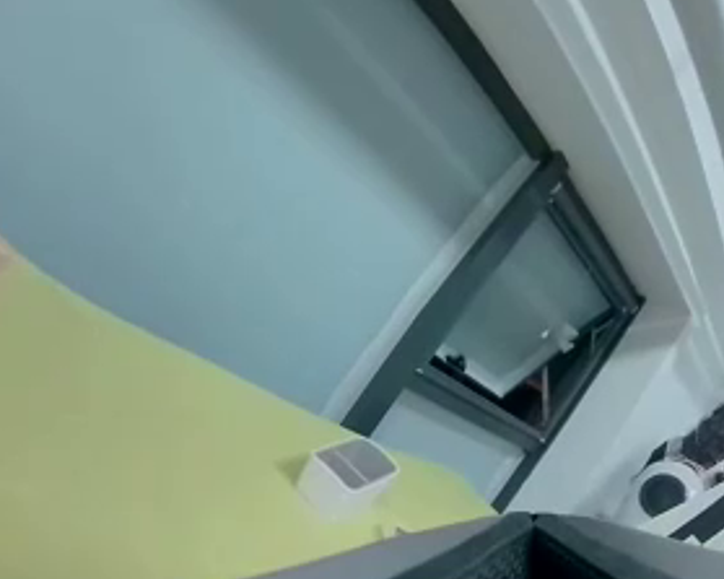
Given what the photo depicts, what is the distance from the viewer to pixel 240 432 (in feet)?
2.023

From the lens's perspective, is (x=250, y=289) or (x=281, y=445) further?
(x=250, y=289)

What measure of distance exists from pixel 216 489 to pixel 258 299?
726 millimetres

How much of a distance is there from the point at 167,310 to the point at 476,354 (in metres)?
1.184

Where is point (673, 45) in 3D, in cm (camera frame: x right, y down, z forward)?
(75.6, -70.5, 74.2)

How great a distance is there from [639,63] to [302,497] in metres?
1.284

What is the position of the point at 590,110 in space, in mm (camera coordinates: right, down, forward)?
(578, -515, 901)

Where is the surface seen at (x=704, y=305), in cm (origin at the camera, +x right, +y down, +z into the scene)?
(158.5, 4.7, 136.9)

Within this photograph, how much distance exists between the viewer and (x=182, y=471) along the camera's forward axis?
0.451 metres

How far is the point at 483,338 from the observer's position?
1631 millimetres

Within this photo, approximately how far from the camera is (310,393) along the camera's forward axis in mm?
1270

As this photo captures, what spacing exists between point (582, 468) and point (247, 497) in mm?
1452

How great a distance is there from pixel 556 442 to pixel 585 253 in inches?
34.62

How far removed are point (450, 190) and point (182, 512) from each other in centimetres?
109.3

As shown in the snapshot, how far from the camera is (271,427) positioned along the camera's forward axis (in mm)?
694

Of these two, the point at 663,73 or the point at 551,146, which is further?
the point at 551,146

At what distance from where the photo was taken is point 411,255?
124.5 centimetres

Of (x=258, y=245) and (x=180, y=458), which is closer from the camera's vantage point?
(x=180, y=458)

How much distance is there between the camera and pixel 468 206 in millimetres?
1254

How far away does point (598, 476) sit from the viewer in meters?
1.312

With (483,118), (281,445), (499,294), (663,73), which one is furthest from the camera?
(499,294)

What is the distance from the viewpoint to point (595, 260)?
143.0cm

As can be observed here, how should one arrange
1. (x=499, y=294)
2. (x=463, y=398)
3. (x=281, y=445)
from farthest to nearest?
(x=499, y=294) → (x=463, y=398) → (x=281, y=445)
